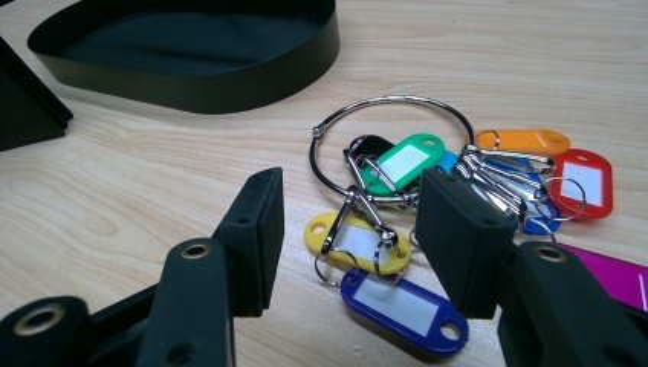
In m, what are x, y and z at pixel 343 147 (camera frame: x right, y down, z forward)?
(0.011, -0.020, 0.187)

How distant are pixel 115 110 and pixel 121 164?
0.067m

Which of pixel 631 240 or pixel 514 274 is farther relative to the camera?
pixel 631 240

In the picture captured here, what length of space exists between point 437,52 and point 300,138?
0.124 m

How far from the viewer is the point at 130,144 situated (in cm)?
21.7

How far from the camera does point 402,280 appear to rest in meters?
0.128

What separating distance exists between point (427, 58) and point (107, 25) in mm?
349

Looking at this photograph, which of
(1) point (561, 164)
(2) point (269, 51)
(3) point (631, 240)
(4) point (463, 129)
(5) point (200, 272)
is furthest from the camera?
(2) point (269, 51)

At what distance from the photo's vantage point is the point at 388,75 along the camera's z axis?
0.744ft

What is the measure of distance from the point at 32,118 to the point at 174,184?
0.127 metres

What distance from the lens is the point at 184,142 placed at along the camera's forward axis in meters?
0.210

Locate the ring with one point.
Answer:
[392, 144]

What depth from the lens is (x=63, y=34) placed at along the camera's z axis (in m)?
0.332

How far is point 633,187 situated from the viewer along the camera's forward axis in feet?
0.474

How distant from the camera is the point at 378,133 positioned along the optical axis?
0.624 ft

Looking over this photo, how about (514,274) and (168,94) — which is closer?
(514,274)

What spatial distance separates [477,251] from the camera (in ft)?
0.234

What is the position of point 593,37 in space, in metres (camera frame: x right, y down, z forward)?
(0.183, -0.099, 0.223)

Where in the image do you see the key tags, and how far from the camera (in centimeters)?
[402,161], 16.1 centimeters
